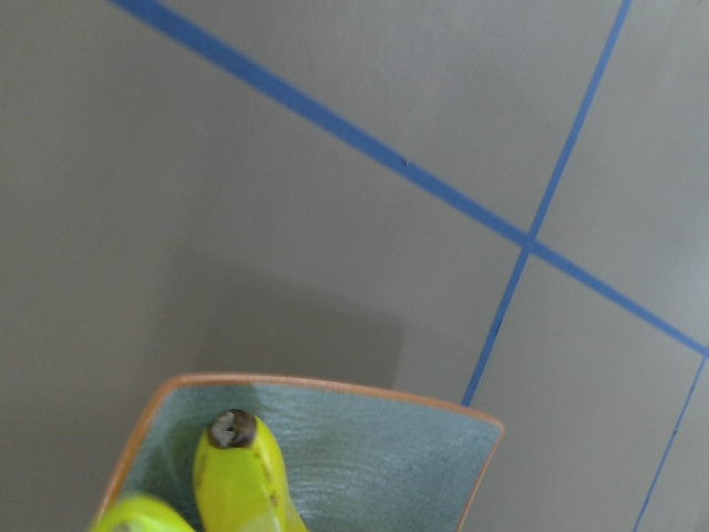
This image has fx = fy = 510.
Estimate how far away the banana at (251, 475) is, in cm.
19.7
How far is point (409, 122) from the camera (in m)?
0.294
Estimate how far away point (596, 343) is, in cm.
46.8
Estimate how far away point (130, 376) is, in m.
0.240
